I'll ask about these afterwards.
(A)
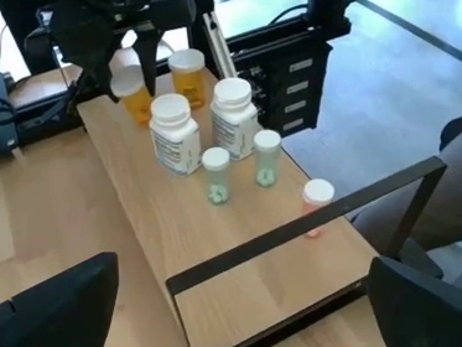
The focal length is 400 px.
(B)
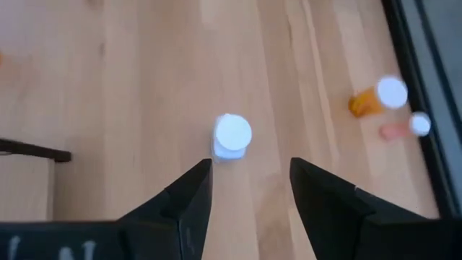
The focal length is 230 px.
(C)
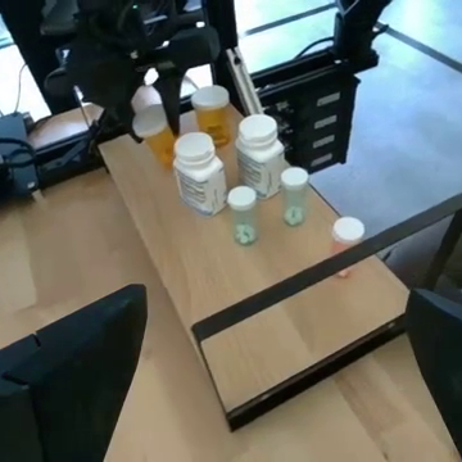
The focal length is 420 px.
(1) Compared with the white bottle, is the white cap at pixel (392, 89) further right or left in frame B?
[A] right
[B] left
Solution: A
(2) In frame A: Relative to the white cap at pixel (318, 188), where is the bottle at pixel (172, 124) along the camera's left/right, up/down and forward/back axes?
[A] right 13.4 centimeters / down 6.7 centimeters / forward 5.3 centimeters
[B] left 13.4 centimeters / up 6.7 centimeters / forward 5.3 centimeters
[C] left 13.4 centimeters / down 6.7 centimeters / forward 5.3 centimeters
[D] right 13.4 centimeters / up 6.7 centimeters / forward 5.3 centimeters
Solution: B
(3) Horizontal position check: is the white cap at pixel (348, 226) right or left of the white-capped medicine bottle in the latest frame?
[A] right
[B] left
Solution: A
